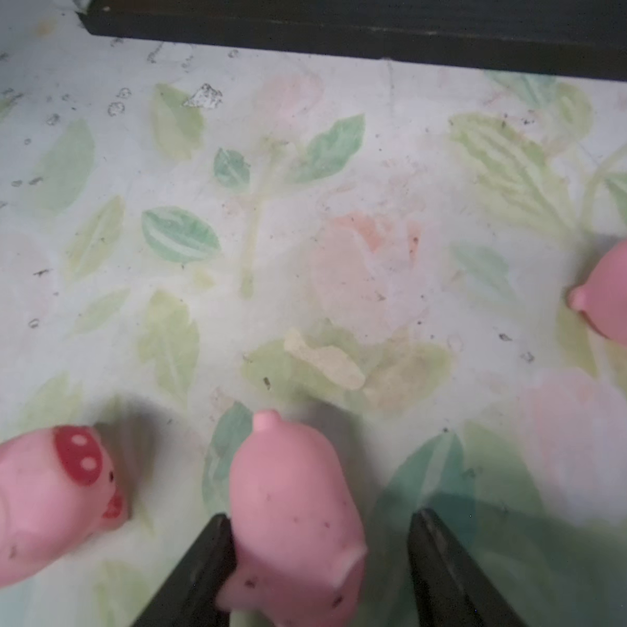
Input: Swiping on a touchscreen showing this image from the small pig near column 295, row 578 straight over to the pink pig near column 42, row 499, would the swipe go left or right?
Output: Left
Input: Between the small pig near column 295, row 578 and the pink pig near column 42, row 499, which has the larger pixel column number, counting from the image's left edge: the pink pig near column 42, row 499 or the small pig near column 295, row 578?
Output: The small pig
